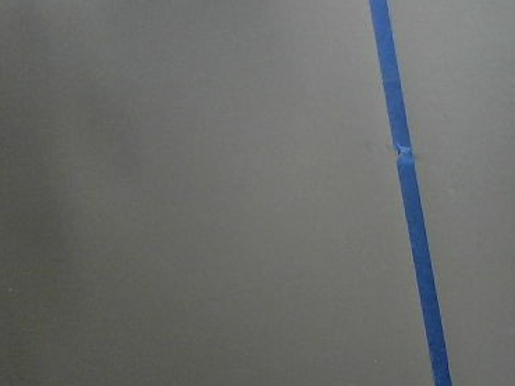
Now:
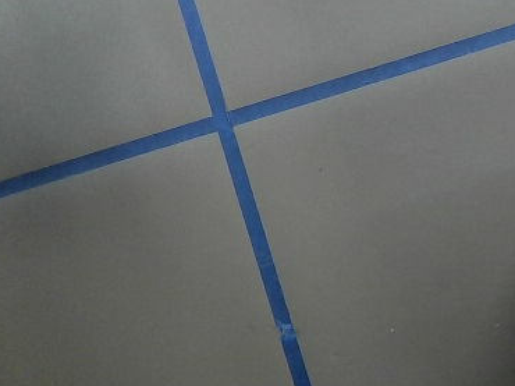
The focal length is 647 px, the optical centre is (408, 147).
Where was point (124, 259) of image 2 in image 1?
[238, 51]
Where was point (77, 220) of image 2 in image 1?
[191, 1]
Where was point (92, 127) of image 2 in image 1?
out of view
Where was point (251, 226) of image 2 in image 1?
[380, 33]
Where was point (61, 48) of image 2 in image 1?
out of view
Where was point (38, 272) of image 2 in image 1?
[144, 52]
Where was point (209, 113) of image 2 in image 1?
out of view
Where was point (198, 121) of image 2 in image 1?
out of view
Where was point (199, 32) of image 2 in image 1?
out of view
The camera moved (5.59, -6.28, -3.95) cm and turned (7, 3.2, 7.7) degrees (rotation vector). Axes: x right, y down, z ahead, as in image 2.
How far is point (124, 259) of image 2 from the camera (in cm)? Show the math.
Match in image 1: (238, 51)
Lens distortion: small
Corrected for the turn = (238, 51) rotated by (-7, -3.2, -7.7) degrees = (194, 156)
Disparity in y = 156 − 259 = -103 px
Pixels from centre = 156 − 147 = 9 px
Depth = (focal length × move down − pixels from centre × move ahead) ÷ disparity = (647 × (-6.28) − 9 × (-3.95)) ÷ (-103) = (-4063.16 − (-35.55)) ÷ (-103) = -4027.61 ÷ (-103) = 39.1 cm
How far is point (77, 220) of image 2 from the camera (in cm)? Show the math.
Match in image 1: (191, 1)
Lens distortion: small
Corrected for the turn = (191, 1) rotated by (-7, -3.2, -7.7) degrees = (142, 113)
Disparity in y = 113 − 220 = -107 px
Pixels from centre = 113 − 147 = -34 px
Depth = (focal length × move down − pixels from centre × move ahead) ÷ disparity = (647 × (-6.28) − (-34) × (-3.95)) ÷ (-107) = (-4063.16 − 134.3) ÷ (-107) = -4197.46 ÷ (-107) = 39.2 cm
